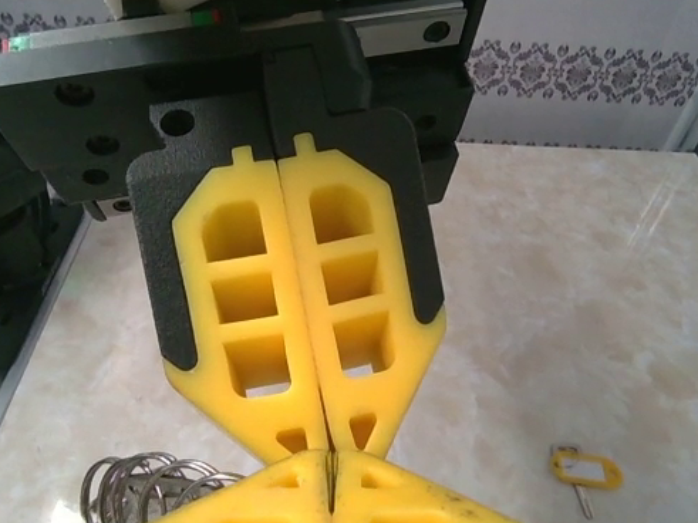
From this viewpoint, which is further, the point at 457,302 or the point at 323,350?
the point at 457,302

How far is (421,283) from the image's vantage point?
0.333 feet

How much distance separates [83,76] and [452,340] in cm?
40.0

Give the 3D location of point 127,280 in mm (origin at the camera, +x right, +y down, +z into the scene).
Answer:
(-193, 17, 479)

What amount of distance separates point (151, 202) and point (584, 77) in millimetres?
739

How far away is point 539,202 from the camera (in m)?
0.62

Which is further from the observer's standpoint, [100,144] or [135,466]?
[135,466]

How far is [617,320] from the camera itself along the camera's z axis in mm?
496

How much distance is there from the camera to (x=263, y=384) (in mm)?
112

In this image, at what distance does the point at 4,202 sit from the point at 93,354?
0.419 ft

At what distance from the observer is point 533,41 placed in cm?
68.3

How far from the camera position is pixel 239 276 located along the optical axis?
9.7 cm

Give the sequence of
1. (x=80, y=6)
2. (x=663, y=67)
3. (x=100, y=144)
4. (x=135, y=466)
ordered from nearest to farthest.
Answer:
(x=100, y=144)
(x=135, y=466)
(x=80, y=6)
(x=663, y=67)

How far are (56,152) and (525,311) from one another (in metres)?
0.44

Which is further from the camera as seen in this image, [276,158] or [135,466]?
[135,466]

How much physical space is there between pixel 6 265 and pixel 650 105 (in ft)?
2.52

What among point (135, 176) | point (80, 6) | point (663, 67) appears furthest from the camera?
point (663, 67)

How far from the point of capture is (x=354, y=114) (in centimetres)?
10.3

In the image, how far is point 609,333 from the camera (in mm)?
483

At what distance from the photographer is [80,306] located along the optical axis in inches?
17.80

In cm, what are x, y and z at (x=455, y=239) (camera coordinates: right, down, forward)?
(10.5, -2.2, 55.8)

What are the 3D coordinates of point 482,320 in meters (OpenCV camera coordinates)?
(0.114, 0.051, 0.482)

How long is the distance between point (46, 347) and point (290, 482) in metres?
0.41
